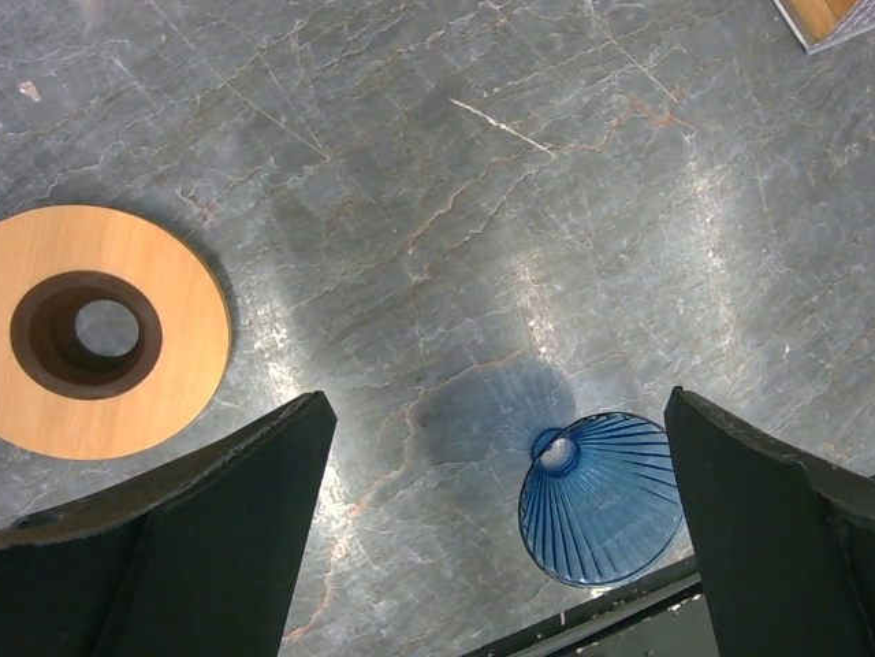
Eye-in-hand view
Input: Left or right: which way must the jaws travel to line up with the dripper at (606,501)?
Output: Right.
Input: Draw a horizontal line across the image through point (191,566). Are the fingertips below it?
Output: No.
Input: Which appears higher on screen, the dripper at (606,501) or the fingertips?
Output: The fingertips.
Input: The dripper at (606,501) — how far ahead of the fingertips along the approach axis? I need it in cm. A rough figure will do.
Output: 6 centimeters.
